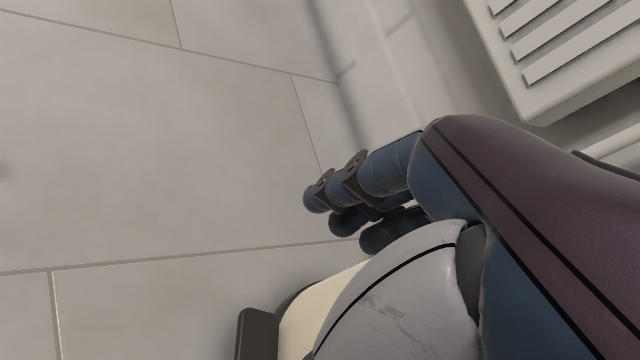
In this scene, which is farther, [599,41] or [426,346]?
[599,41]

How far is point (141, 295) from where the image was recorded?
1.655 ft

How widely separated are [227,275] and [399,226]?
438 millimetres

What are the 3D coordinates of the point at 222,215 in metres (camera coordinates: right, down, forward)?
(-0.122, 0.044, 0.614)

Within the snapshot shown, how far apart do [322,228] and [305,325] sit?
0.217 meters

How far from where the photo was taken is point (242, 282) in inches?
23.22

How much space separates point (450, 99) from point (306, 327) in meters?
0.418

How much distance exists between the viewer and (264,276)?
0.614 metres

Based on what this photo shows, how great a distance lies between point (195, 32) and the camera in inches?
28.59

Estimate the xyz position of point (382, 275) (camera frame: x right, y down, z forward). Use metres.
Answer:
(0.010, 0.016, 0.081)

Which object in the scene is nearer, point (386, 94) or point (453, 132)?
point (453, 132)

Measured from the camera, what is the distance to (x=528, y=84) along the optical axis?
1.837 ft

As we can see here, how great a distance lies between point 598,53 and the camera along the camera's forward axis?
1.667ft

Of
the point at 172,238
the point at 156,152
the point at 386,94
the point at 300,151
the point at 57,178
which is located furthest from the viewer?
the point at 386,94

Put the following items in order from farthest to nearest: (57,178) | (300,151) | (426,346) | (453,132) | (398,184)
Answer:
(300,151) → (57,178) → (398,184) → (453,132) → (426,346)

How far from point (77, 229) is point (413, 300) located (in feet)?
1.609

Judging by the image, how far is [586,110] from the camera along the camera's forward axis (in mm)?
608

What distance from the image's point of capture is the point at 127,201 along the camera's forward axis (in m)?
0.540

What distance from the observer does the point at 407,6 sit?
0.806 meters

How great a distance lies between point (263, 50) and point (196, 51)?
136 millimetres

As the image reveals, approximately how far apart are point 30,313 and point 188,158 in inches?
9.89

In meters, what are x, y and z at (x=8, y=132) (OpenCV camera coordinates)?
(-0.311, -0.047, 0.490)

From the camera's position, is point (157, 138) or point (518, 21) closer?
point (518, 21)
